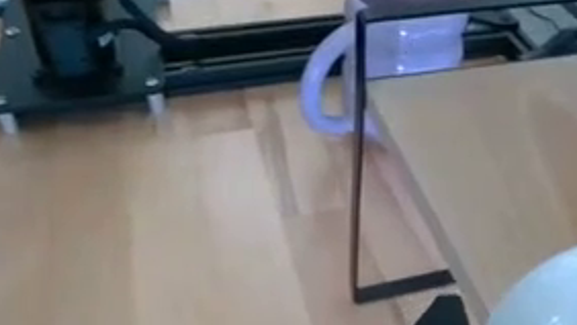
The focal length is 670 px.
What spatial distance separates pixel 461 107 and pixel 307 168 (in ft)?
0.753

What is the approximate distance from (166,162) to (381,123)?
0.268 metres

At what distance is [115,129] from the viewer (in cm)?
55.2

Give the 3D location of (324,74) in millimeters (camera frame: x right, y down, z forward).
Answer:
(25, -58, 451)

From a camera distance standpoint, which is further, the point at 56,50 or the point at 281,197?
the point at 56,50

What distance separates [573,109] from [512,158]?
1.95 inches

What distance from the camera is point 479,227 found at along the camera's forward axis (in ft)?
0.732

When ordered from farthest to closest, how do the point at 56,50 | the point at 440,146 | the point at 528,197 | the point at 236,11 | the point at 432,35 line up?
the point at 236,11 → the point at 56,50 → the point at 432,35 → the point at 440,146 → the point at 528,197

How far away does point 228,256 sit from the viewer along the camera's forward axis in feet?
1.425

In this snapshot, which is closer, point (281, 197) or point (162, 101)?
point (281, 197)

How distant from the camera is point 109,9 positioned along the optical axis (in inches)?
21.70

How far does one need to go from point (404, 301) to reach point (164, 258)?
15.4 centimetres

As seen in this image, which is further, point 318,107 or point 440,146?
point 318,107

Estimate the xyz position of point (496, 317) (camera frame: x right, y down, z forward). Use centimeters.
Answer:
(2.7, 2.0, 8.4)

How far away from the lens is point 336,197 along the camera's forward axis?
0.475 m

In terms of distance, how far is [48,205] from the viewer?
0.483 m

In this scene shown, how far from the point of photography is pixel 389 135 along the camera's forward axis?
27.1cm

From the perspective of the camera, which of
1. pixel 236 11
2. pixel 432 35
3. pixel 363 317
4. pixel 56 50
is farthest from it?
pixel 236 11

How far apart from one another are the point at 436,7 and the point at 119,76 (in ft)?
0.865

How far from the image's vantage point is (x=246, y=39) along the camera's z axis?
0.619 m

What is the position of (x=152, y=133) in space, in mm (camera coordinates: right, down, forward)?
(-102, -21, 545)

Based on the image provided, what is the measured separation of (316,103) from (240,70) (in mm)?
144

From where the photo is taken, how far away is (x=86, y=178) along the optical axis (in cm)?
50.4
